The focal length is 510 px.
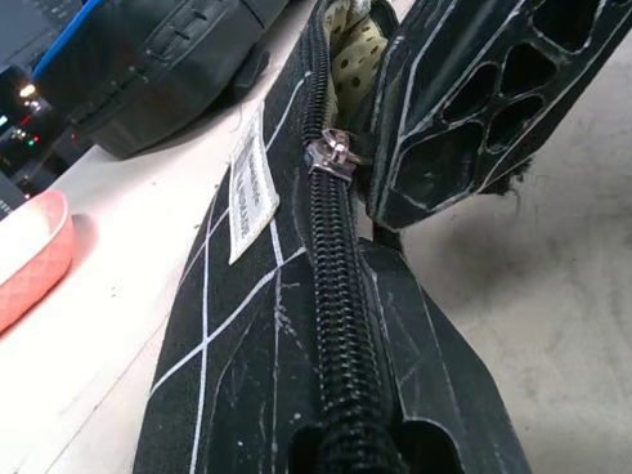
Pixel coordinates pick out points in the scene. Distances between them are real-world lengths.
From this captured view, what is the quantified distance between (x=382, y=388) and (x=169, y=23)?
13.90 inches

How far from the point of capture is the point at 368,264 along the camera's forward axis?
0.078 meters

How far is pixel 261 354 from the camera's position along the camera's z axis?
6.6 cm

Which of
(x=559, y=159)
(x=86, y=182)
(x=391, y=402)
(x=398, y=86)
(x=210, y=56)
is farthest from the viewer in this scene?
(x=86, y=182)

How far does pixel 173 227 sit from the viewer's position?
306mm

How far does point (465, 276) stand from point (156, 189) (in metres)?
0.283

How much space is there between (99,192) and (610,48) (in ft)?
1.476

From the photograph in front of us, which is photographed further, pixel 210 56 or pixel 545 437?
pixel 210 56

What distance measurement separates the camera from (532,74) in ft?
0.258

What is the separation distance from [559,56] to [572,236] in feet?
0.241

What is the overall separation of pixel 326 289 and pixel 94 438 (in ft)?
0.540

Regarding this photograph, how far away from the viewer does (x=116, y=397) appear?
0.204m

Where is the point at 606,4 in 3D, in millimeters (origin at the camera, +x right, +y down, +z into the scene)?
(42, -33, 75)

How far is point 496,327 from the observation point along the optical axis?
13.0cm

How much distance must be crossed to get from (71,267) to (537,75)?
0.346 meters

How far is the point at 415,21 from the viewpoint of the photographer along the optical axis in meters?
0.086

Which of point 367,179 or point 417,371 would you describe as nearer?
point 417,371

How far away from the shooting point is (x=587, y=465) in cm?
9.9

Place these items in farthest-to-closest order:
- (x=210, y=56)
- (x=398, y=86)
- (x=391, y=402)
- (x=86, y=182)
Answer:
(x=86, y=182), (x=210, y=56), (x=398, y=86), (x=391, y=402)

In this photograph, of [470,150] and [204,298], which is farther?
[204,298]

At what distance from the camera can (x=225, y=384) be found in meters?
0.065

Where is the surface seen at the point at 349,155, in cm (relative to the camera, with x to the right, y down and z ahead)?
(0.6, -1.5, 9.7)

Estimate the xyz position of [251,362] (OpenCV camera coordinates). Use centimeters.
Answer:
(-0.8, 1.6, 6.6)
